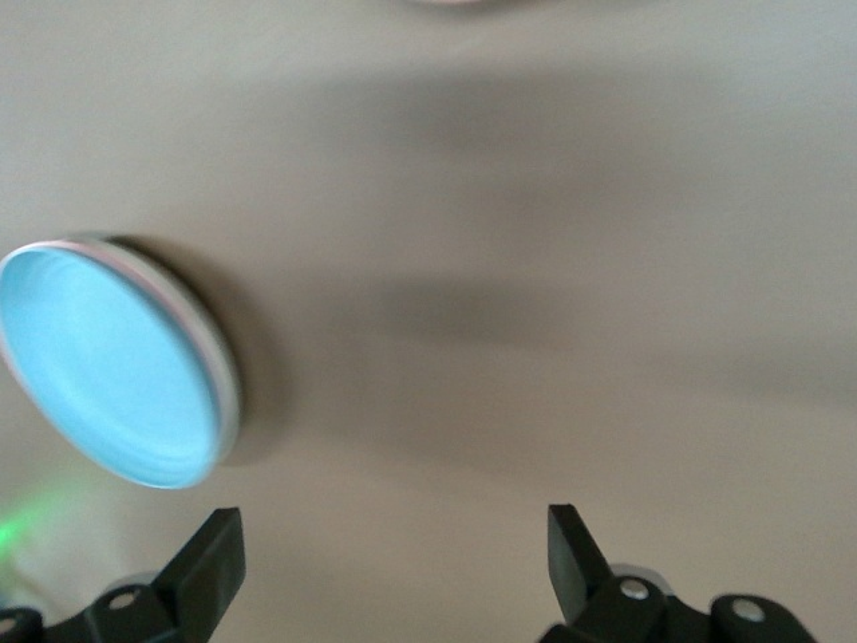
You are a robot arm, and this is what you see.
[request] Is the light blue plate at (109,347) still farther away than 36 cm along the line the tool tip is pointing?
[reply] no
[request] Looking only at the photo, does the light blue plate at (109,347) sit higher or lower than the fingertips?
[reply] higher
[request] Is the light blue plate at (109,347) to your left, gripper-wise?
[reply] yes
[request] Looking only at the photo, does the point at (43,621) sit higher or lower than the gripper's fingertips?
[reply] lower
